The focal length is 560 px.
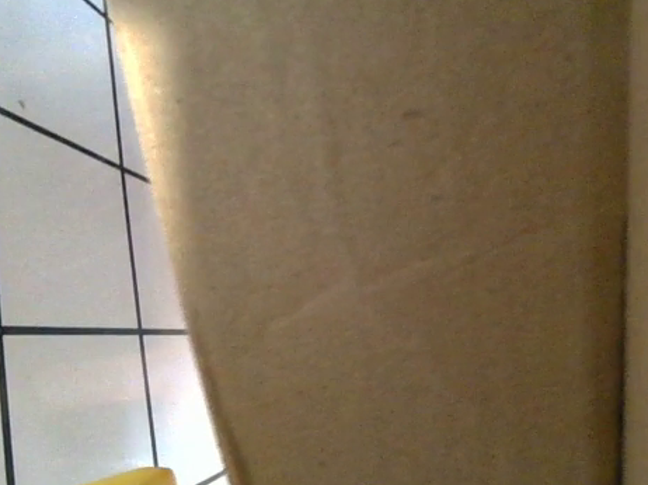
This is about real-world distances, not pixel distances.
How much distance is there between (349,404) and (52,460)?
0.742 feet

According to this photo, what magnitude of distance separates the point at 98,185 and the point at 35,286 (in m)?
0.082

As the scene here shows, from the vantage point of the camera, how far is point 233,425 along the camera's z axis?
69 mm

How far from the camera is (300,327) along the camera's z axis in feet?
0.217

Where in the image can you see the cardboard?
(420, 295)

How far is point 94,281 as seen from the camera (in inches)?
11.74

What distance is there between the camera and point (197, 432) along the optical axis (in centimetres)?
36.2

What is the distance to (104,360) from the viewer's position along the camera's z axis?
0.952 ft

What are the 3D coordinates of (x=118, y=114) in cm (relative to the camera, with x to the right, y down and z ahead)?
(-12.6, -7.9, 35.8)

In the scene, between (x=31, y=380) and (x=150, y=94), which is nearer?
(x=150, y=94)

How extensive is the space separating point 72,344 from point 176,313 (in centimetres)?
10.2

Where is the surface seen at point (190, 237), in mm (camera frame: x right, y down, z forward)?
(-16, 0, 66)

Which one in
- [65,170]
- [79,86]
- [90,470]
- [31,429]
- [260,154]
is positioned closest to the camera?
[260,154]

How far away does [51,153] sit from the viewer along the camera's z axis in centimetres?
28.8

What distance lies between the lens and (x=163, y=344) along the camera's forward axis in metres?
0.347

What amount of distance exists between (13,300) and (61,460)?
73mm

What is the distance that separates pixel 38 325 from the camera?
0.254 metres
